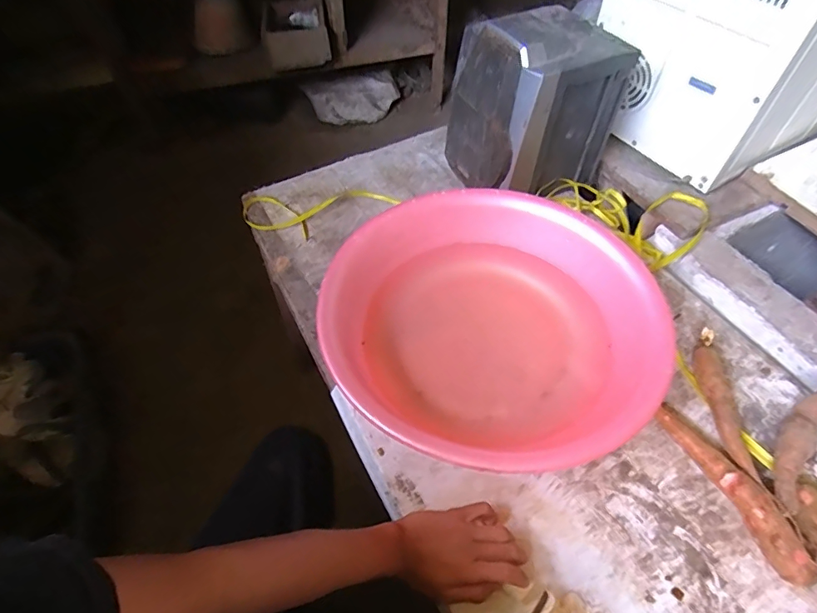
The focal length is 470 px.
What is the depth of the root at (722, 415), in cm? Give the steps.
Edges: (705, 327), (758, 483)
Physical size ≈ 20.8 cm
Size in pixels = sqrt((758 - 705)^2 + (483 - 327)^2) = 165 px
Distance from the camera = focal length * physical size / size in pixels = 470 * 20.8 / 165 = 59.2 cm
